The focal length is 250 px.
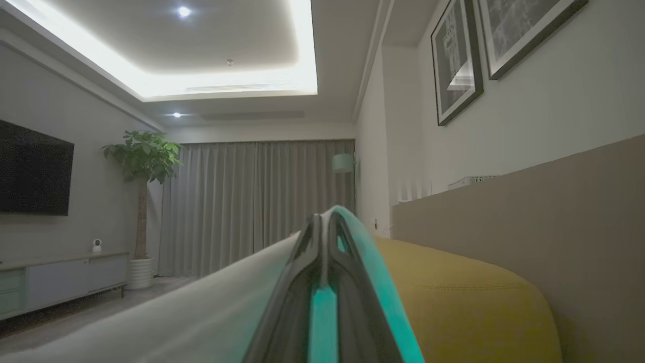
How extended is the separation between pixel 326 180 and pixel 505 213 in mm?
3240

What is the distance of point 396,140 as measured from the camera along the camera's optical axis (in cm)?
185.6

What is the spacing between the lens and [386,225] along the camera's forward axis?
1.91 metres

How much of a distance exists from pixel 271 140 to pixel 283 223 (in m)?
1.29

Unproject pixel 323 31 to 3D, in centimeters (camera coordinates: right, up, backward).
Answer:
(0.7, 152.1, -218.9)

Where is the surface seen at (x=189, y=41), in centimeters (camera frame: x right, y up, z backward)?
(-127.3, 153.3, -232.1)

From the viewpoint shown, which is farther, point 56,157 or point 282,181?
point 282,181

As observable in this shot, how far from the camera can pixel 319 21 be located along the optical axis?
208.0cm

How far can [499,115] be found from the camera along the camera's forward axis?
102.0cm

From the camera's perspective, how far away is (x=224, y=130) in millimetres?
3860

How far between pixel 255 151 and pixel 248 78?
116.7 centimetres

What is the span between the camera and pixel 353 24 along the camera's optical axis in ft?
6.95

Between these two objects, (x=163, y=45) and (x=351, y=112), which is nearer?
(x=163, y=45)

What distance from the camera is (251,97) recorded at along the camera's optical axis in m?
3.16

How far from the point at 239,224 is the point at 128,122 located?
1.95 metres

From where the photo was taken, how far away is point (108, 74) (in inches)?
101.75

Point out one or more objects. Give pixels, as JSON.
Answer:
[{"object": "garment", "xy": [202, 312]}]

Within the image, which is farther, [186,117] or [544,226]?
[186,117]
